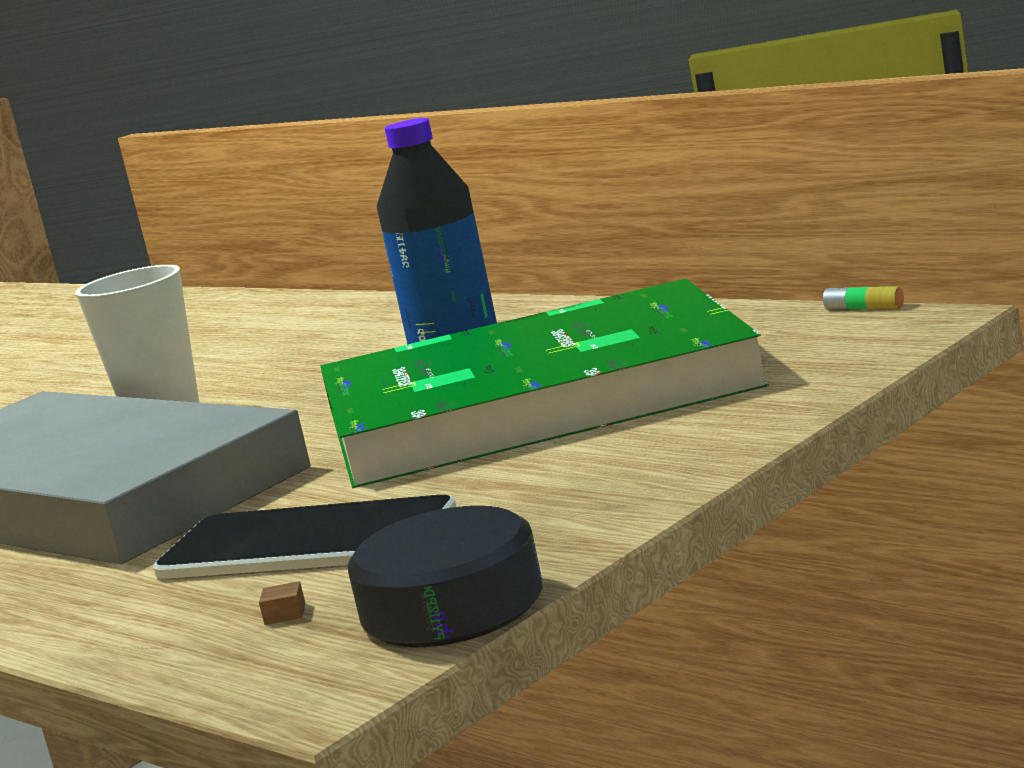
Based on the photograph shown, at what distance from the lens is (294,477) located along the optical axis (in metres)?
1.078

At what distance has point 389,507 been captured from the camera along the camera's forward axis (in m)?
0.969

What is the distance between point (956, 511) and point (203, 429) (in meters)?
0.660

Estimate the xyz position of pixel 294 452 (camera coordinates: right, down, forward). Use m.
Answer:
(-0.127, 0.040, 1.080)

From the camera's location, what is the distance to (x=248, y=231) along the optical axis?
1.950 m

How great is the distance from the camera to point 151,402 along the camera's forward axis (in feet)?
3.818

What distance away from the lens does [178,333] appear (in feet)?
3.978

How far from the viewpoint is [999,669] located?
148.7cm

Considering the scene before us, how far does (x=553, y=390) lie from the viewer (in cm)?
104.4

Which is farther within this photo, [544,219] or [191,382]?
[544,219]

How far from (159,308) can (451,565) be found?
465 millimetres

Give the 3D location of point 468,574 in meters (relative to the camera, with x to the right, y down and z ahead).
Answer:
(-0.019, 0.082, 0.795)

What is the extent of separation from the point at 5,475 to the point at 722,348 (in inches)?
16.58

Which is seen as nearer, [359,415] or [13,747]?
[359,415]

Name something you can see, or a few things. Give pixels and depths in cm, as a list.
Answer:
- can (445, 576): 79.4 cm
- cup (142, 333): 119.6 cm

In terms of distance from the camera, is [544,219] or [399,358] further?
[544,219]

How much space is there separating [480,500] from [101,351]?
355 mm

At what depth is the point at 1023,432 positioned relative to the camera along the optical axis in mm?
1396
